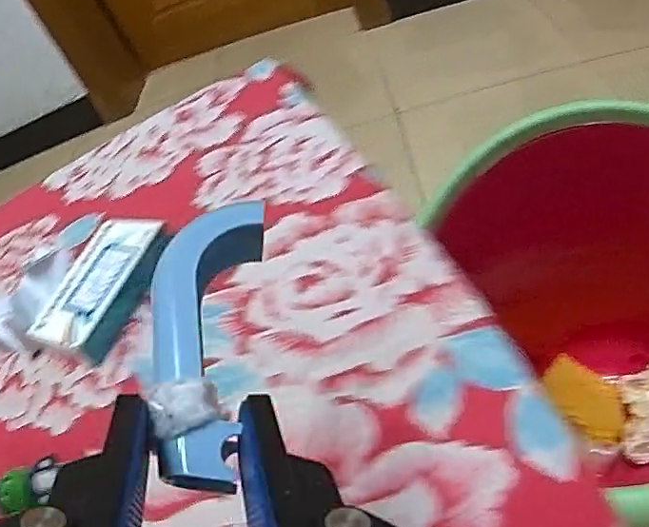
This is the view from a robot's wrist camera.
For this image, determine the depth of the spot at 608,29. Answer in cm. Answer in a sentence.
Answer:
The camera is 129.4 cm from the spot at 608,29.
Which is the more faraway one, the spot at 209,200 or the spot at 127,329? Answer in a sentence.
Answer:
The spot at 209,200, it's more distant.
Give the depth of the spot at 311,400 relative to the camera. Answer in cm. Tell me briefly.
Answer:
Close to 23.7 cm.
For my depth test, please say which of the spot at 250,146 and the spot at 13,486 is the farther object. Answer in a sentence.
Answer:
The spot at 250,146 is the farther one.
